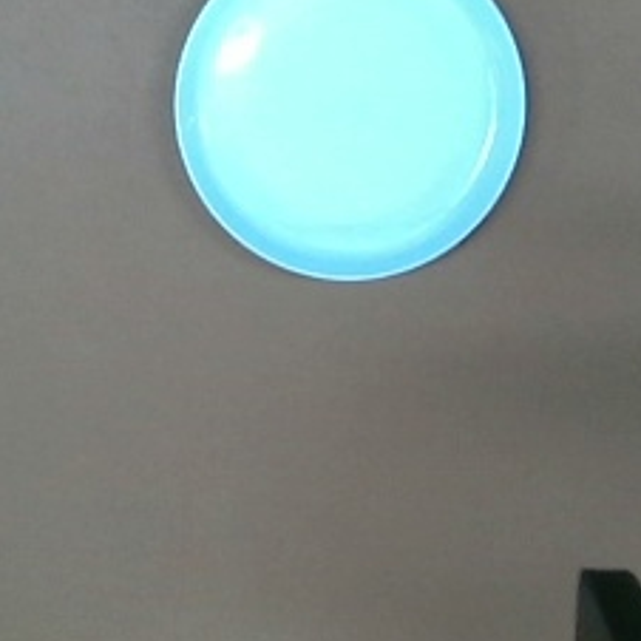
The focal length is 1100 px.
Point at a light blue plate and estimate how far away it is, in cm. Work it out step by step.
Location: (353, 83)
Endpoints: (177, 104), (523, 104)
Span in pixels = 523 - 177 = 346 px
Real span ≈ 18.4 cm
Depth = focal length * real span / span in pixels = 1100 * 18.4 / 346 = 58.5 cm
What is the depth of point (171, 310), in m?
0.613
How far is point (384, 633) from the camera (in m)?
0.629
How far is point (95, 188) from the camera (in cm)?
60.7
